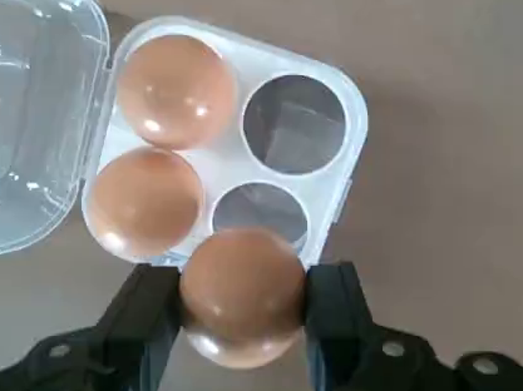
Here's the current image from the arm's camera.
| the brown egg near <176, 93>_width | 4.2 centimeters. |
